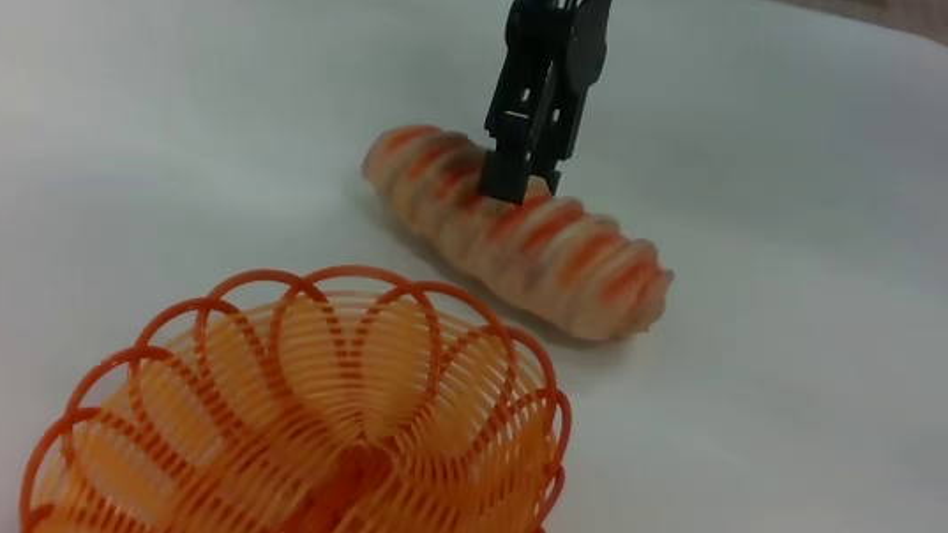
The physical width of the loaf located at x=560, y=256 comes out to 5cm.
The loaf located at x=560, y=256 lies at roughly 42cm from the camera.
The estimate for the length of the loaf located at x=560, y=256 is 14cm.
